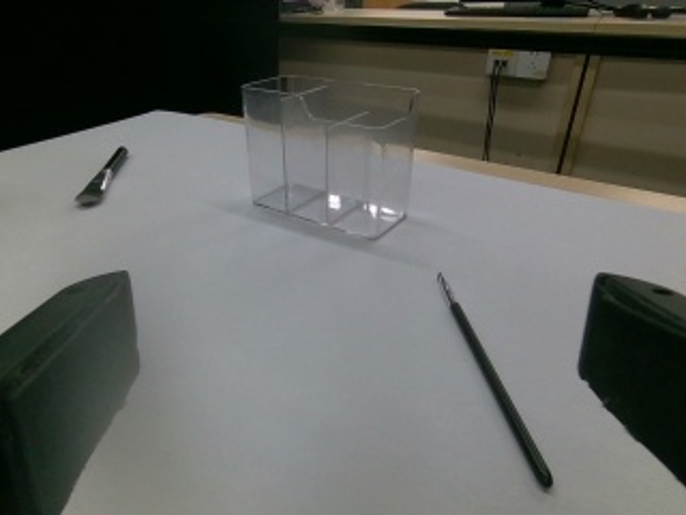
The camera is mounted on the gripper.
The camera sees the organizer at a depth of 325 millimeters.
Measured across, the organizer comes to 131 millimeters.
